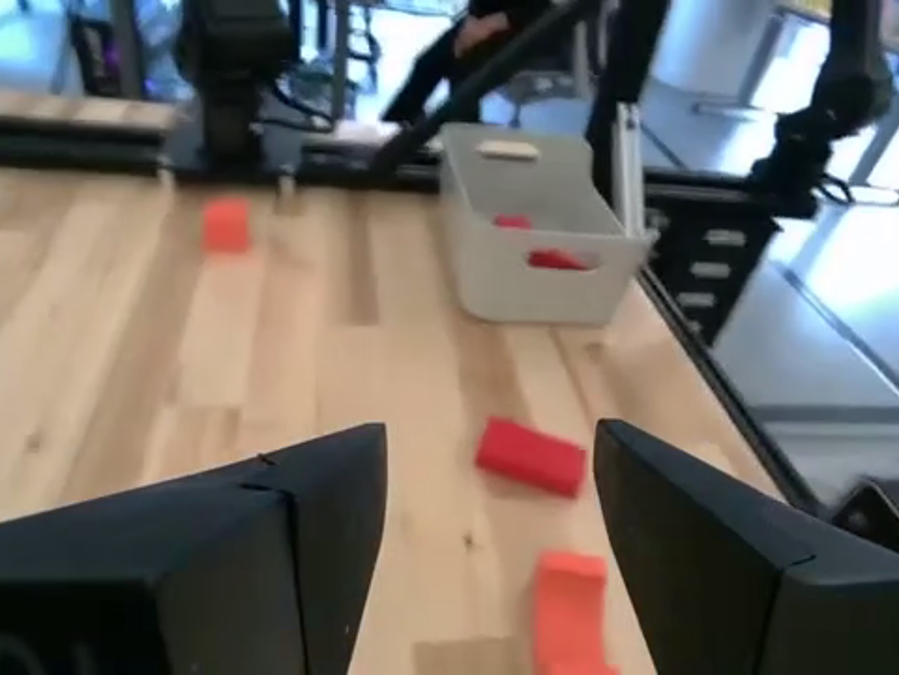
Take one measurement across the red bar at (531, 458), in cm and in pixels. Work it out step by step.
True size: about 3.0 cm
Opposite edges: (523, 482), (540, 435)
Size in the image = sqrt((540 - 523)^2 + (482 - 435)^2) = 50 px
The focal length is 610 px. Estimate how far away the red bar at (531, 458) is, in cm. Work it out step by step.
Distance = focal length * true size / size in the image = 610 * 3.0 / 50 = 36.6 cm
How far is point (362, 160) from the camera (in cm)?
61.1
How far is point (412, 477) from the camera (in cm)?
34.2
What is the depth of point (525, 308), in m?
0.464
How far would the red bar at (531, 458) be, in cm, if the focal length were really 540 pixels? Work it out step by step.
Distance = focal length * true size / size in the image = 540 * 3.0 / 50 = 32.4 cm
